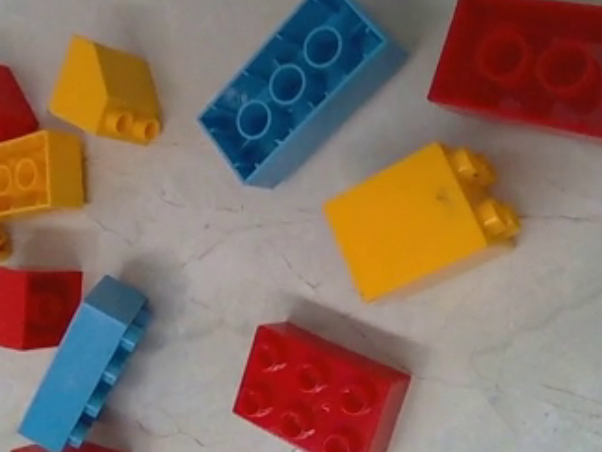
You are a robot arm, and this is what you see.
Is pixel x=493, y=451 more than 10 centimetres from where the picture was taken? True or false?
Answer:
True
Okay, pixel x=77, y=106 versus pixel x=13, y=393: which one's closer to the camera?
Answer:
Pixel x=77, y=106
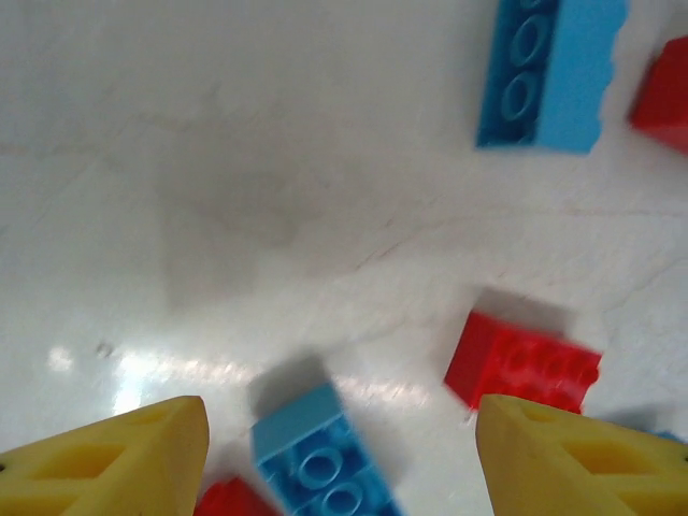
Is pixel x=120, y=120 more than 19 centimetres from where the picture was taken? True or false?
Answer:
False
Okay, pixel x=143, y=428 versus pixel x=201, y=84: which one's closer to the camera?
Answer:
Pixel x=143, y=428
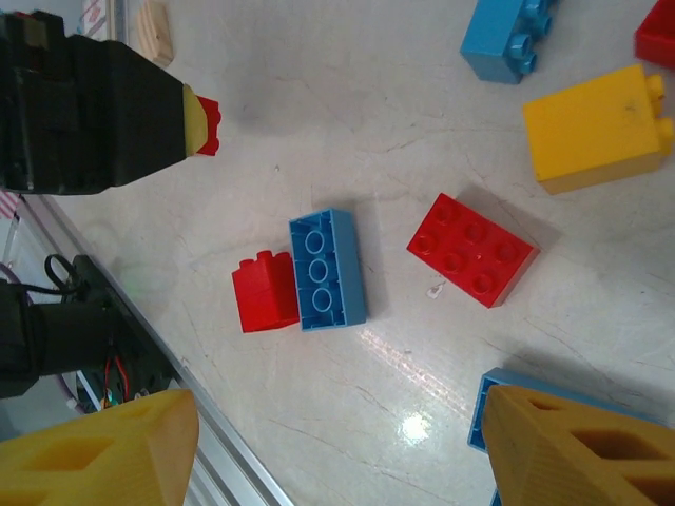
Is pixel x=175, y=468 more than 4.4 centimetres from where the picture was taken? True or false?
Answer:
True
Okay, pixel x=35, y=439 versus pixel x=165, y=333: which one's closer to the camera?
Answer:
Pixel x=35, y=439
